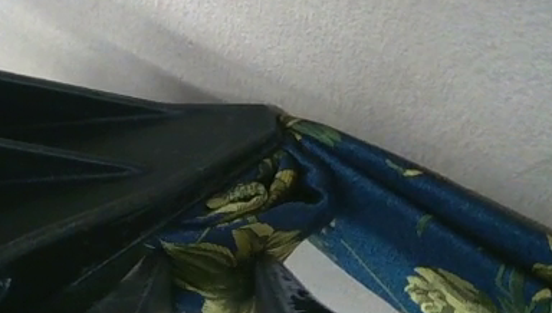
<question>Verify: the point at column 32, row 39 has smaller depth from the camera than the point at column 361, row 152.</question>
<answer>nope</answer>
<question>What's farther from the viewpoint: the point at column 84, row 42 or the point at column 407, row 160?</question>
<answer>point at column 84, row 42</answer>
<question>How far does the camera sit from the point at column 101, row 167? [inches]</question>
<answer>5.7</answer>
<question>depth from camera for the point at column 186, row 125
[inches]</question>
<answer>6.2</answer>
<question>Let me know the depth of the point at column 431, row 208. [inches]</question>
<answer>5.6</answer>
